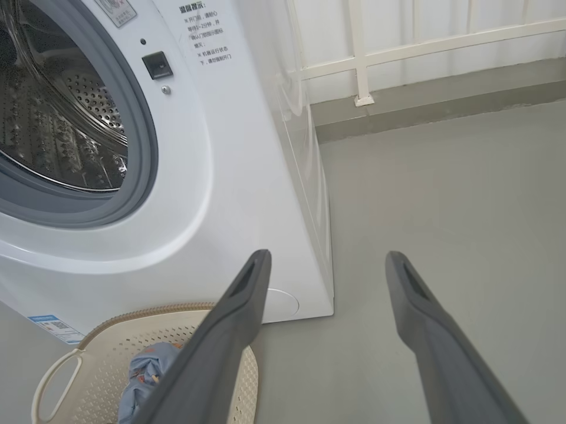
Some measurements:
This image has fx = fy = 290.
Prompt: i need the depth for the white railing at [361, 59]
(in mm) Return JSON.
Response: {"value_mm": 927}

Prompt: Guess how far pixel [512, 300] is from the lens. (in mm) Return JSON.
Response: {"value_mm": 432}

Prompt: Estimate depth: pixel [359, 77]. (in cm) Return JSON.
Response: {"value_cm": 95.9}

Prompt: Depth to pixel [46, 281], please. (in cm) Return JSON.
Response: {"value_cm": 48.7}

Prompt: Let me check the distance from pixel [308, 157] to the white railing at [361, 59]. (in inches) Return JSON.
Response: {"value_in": 25.3}

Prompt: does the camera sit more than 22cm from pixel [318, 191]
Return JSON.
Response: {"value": true}

